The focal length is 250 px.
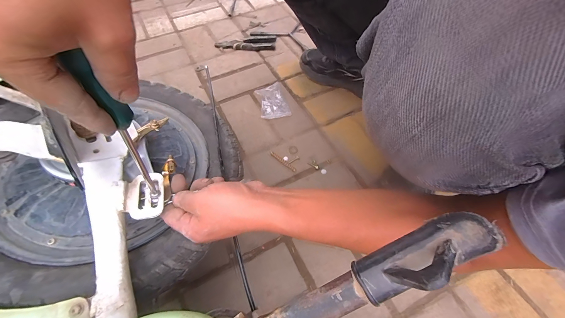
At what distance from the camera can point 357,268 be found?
6.77 inches

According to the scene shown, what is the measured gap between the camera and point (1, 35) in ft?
0.32

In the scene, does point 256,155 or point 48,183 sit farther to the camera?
point 256,155

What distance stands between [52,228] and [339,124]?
0.55m

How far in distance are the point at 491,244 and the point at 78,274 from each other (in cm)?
35.4

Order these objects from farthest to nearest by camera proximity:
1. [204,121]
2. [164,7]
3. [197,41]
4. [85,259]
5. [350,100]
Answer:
[164,7] → [197,41] → [350,100] → [204,121] → [85,259]

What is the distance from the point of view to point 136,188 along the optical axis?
27.3 cm

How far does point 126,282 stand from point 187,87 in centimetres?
57.9

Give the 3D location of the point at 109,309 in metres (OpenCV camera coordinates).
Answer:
(-0.158, 0.138, 0.225)

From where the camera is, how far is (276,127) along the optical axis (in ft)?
2.02

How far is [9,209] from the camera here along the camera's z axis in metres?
0.28

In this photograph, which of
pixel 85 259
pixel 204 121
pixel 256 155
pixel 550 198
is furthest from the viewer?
pixel 256 155

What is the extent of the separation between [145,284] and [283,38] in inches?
30.71

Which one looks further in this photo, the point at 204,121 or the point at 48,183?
the point at 204,121

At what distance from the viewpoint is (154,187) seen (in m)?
0.28

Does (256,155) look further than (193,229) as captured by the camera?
Yes

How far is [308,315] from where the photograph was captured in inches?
6.96

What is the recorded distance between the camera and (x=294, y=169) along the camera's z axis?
546 mm

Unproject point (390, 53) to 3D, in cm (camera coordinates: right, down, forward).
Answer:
(6.1, -5.9, 13.8)

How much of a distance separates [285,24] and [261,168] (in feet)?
1.93

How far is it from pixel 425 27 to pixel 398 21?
0.02m

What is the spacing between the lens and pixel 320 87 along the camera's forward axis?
69.0 cm

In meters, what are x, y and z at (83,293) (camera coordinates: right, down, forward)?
(-0.198, 0.133, 0.245)
